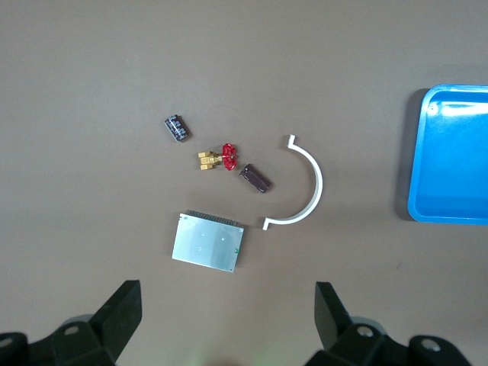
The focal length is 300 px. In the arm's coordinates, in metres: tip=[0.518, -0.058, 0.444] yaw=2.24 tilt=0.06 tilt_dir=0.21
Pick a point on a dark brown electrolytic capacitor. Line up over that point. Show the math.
Dark brown electrolytic capacitor: at (249, 173)
Going straight down, the gripper lands at: (247, 185)
Gap right in the picture: about 0.006 m
Gap up in the picture: about 0.027 m
Picture right, in the arm's axes = (cos(yaw), sin(yaw)) = (cos(2.24), sin(2.24)) = (-0.620, 0.784)
Picture up, in the arm's axes = (-sin(yaw), cos(yaw)) = (-0.784, -0.620)
Move = gap right * picture right + gap up * picture up = 0.006 * (-0.620, 0.784) + 0.027 * (-0.784, -0.620) = (-0.025, -0.012) m
New position = tip + move = (0.518, -0.058) + (-0.025, -0.012) = (0.493, -0.070) m
Distance to move = sqrt((-0.025)^2 + (-0.012)^2) = 0.028 m
Lined up already (within 0.02 m)? 0.028 >= 0.02, so no
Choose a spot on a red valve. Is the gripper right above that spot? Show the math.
Red valve: at (229, 156)
Going straight down, the gripper lands at: (247, 185)
Gap right in the picture: about -0.031 m
Gap up in the picture: about 0.062 m
Picture right, in the arm's axes = (cos(yaw), sin(yaw)) = (cos(2.24), sin(2.24)) = (-0.620, 0.784)
Picture up, in the arm's axes = (-sin(yaw), cos(yaw)) = (-0.784, -0.620)
Move = gap right * picture right + gap up * picture up = -0.031 * (-0.620, 0.784) + 0.062 * (-0.784, -0.620) = (-0.029, -0.063) m
New position = tip + move = (0.518, -0.058) + (-0.029, -0.063) = (0.489, -0.121) m
Distance to move = sqrt((-0.029)^2 + (-0.063)^2) = 0.069 m
Lined up (within 0.02 m)? 0.069 >= 0.02, so no
